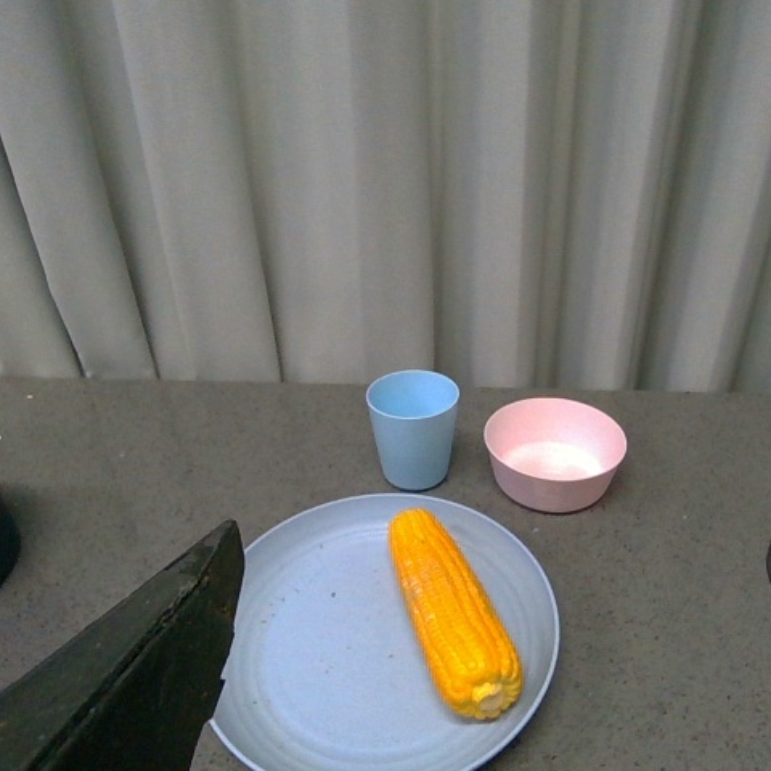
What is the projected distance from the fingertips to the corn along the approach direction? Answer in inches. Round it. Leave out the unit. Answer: 7
